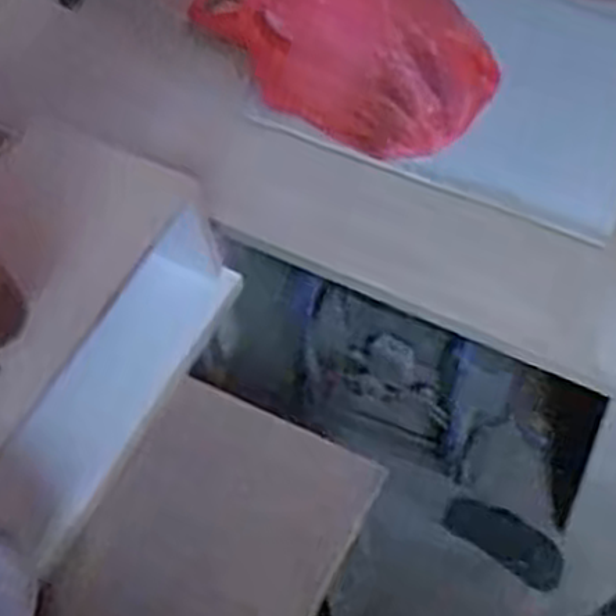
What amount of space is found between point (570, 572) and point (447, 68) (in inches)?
40.63

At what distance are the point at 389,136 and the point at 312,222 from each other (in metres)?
0.27

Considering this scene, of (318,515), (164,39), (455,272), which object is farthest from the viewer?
(164,39)

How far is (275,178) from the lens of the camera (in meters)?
1.84

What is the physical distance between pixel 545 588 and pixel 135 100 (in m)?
1.22

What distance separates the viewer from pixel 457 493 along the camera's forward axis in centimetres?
214.4

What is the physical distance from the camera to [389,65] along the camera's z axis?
1.56m

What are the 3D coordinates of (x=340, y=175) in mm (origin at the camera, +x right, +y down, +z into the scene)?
(54, -217, 1762)

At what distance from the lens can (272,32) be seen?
5.255 feet

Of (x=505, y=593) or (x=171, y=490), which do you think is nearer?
(x=171, y=490)

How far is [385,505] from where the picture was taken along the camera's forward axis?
2.18 m

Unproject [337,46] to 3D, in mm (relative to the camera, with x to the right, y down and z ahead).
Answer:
(44, -382, 1573)

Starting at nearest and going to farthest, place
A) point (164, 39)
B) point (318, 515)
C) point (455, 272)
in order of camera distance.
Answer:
point (318, 515) → point (455, 272) → point (164, 39)

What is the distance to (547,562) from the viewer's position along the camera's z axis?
207.3cm

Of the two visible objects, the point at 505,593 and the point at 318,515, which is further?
the point at 505,593

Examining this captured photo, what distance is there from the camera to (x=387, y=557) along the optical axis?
217.5 centimetres

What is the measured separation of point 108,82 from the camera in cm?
206.7

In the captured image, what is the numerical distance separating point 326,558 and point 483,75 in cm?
73.7

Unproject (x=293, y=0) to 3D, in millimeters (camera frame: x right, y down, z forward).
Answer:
(-21, -451, 1584)

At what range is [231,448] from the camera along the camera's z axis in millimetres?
1511

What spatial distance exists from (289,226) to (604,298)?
21.51 inches

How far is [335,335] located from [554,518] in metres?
0.56

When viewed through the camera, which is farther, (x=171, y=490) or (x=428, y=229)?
(x=428, y=229)
